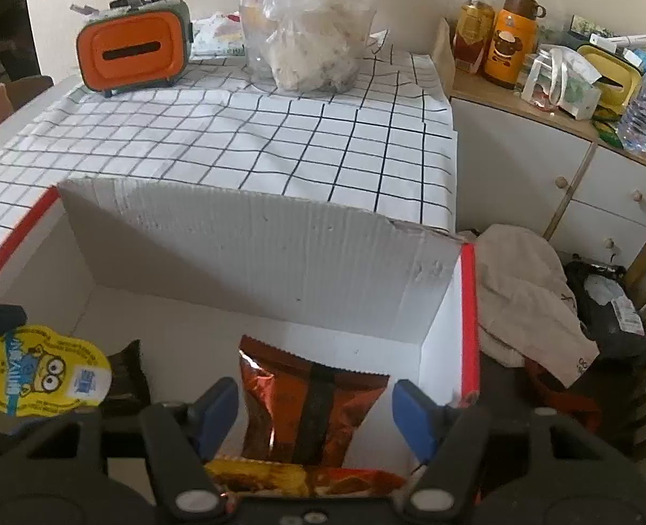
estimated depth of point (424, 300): 24.8 cm.
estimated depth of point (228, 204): 23.0 cm.
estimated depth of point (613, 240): 70.3 cm.
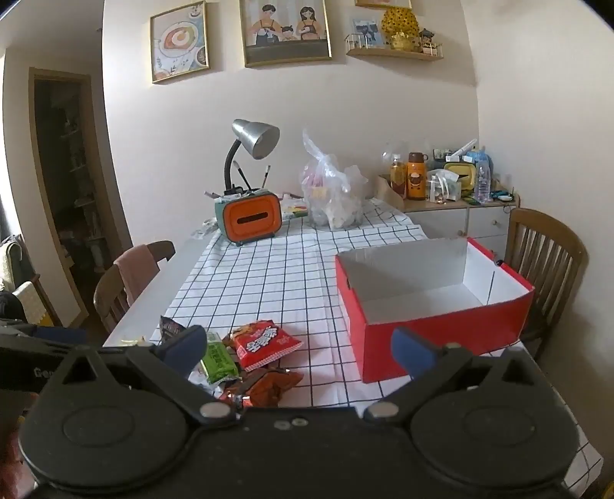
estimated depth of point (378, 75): 106.5 cm.
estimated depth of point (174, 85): 103.4 cm.
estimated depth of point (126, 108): 105.1 cm.
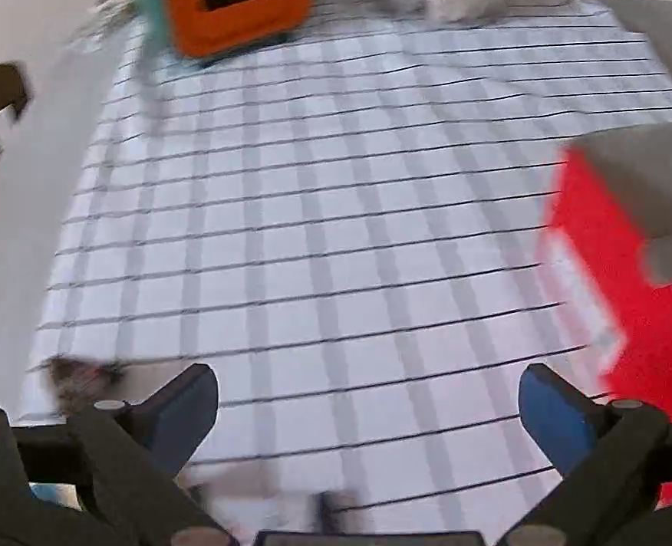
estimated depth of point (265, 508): 28.1 cm.
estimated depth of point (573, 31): 67.4 cm.
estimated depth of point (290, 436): 32.8 cm.
